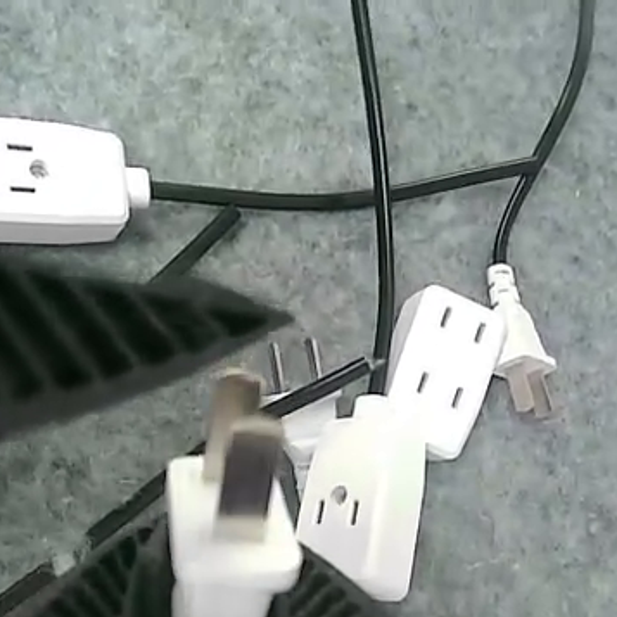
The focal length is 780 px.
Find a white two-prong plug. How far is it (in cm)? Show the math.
Position in the image: (232, 540)
Edge pixels: (171, 558), (300, 556)
Span in the image = √((300 − 171)² + (558 − 556)²) = 129 px
Actual span ≈ 1.7 cm
Distance from the camera = focal length × actual span ÷ span in the image = 780 × 1.7 ÷ 129 = 10.3 cm
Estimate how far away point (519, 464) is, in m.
0.26
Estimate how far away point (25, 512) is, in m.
0.22
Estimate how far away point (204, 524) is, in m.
0.10
